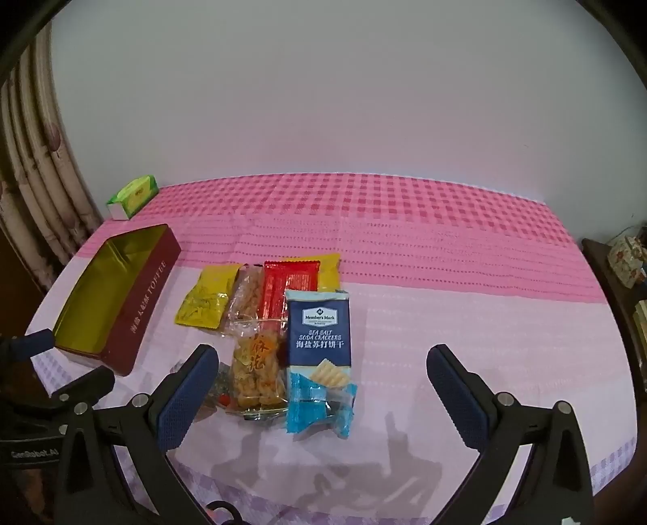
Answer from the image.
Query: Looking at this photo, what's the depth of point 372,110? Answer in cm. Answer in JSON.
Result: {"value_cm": 39.0}
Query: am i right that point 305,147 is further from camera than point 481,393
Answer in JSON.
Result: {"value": true}
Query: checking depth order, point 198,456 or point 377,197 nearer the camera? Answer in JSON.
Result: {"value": "point 198,456"}
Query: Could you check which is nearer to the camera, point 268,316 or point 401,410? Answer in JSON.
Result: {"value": "point 401,410"}
